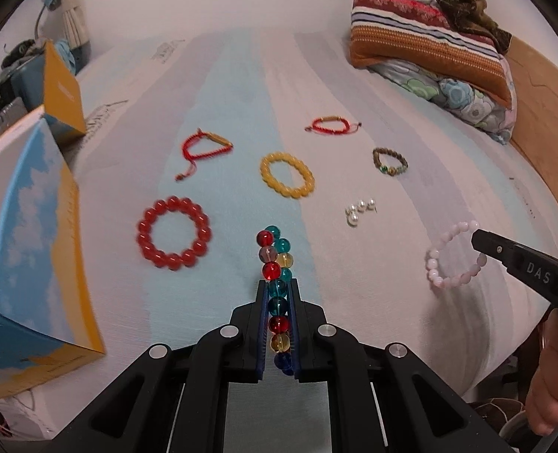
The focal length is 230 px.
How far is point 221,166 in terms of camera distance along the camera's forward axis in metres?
0.251

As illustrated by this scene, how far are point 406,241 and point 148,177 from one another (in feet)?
0.985

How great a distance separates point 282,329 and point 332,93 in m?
0.515

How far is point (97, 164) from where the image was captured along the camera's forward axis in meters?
0.244

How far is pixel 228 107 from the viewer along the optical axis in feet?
1.154

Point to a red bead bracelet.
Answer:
(174, 232)

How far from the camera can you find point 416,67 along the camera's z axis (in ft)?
1.859

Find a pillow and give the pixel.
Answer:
(427, 45)

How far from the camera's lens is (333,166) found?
0.273 m

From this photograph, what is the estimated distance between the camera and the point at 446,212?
0.850ft

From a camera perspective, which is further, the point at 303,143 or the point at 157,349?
the point at 303,143

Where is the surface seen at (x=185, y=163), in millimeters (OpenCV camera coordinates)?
(-111, -75, 250)

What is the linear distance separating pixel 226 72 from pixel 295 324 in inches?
23.96

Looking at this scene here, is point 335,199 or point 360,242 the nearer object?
point 360,242

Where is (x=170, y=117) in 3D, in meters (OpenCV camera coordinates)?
(-0.182, -0.187, 0.325)

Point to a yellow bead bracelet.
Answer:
(287, 175)

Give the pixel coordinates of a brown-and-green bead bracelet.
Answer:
(390, 161)

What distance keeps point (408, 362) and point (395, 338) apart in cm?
13.6

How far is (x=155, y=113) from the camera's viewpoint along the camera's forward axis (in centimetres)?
33.4

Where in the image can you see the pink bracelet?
(453,258)

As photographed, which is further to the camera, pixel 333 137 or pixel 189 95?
pixel 189 95

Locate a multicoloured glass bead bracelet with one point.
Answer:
(274, 258)

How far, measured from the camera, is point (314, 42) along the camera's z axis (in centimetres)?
74.7
